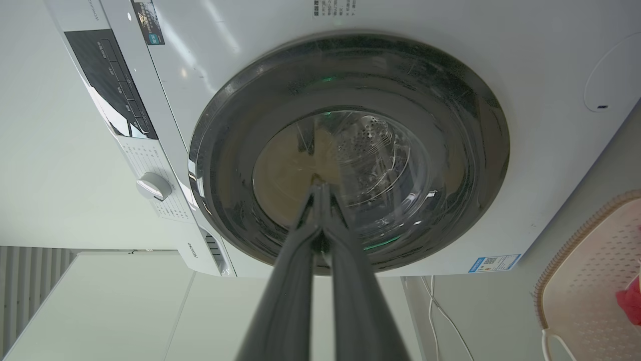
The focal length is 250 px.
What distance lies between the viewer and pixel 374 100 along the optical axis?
1.025 feet

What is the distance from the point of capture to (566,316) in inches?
15.86

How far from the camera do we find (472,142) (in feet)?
1.149

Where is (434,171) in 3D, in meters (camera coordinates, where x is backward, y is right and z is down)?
(-0.403, 0.191, -0.010)

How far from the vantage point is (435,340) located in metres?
1.081

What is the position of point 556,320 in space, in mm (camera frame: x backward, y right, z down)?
(-405, 416, 249)

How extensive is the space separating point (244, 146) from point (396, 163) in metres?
0.255

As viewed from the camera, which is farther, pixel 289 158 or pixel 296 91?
pixel 289 158

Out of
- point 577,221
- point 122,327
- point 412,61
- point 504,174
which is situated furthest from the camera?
point 122,327

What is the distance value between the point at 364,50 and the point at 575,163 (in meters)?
0.458

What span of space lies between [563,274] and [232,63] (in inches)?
23.69

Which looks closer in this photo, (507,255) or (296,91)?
(296,91)

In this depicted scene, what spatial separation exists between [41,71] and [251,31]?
3.534 ft

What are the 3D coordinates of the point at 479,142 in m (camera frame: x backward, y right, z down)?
(-0.350, 0.231, -0.050)

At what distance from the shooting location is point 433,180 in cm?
41.5

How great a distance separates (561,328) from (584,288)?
0.261 feet

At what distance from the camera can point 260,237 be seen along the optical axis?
19.10 inches

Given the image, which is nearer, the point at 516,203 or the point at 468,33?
the point at 468,33

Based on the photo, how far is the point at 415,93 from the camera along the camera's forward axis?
306 millimetres

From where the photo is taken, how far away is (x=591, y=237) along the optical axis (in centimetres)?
33.7

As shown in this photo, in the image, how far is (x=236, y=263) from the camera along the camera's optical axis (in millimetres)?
575

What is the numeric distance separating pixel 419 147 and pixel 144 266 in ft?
6.039

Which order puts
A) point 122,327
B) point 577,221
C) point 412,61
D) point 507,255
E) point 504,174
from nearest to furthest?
point 412,61 → point 504,174 → point 577,221 → point 507,255 → point 122,327
